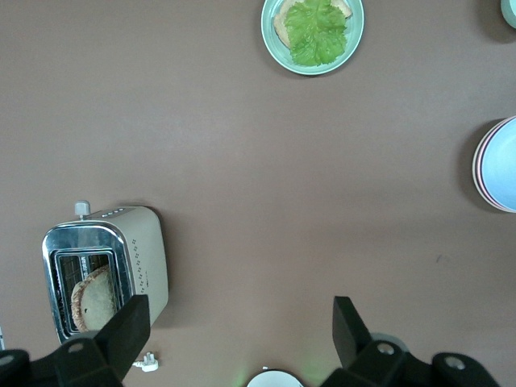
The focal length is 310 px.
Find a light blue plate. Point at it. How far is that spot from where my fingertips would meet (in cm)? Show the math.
Where the fingertips would meet: pixel (240, 315), depth ≈ 16.4 cm
Light blue plate: pixel (498, 160), depth ≈ 61.9 cm
Forward = object depth − fingertip depth = 61.9 − 16.4 = 45.5 cm
Right of the fingertips ≈ 48.7 cm
Down from the fingertips ≈ -13.5 cm
Straight-line distance = √(forward² + right² + down²) = √(45.5² + 48.7² + (-13.5)²) = 68.0 cm
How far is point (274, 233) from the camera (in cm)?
68.8
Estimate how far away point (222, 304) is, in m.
0.719
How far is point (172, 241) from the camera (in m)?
0.703
